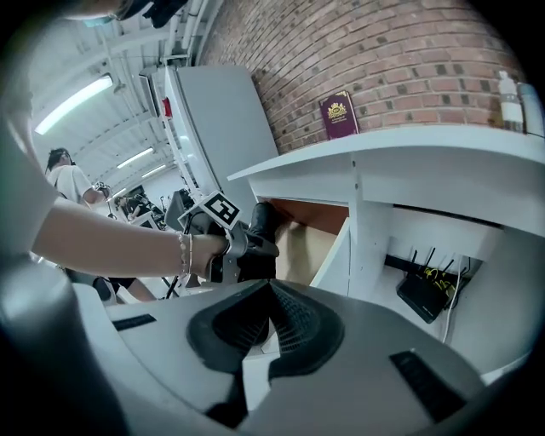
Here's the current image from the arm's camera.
How far does the spot at (283, 294) lie from the point of view of this shot? Answer: 86 mm
Quick check: how far is the spot at (228, 124) from the red book near (339, 115)? Answer: 602 mm
Of the red book near (339, 115) and the umbrella near (260, 222), which sits deeper in the scene? Answer: the red book
From where the camera stands, is the spot at (284, 102) or the spot at (339, 302) closer? Answer: the spot at (339, 302)
Which would the camera see as farther away: the spot at (242, 234) or the spot at (230, 187)? Answer: the spot at (230, 187)
Distance of the spot at (228, 124) from the lens? Answer: 647 mm
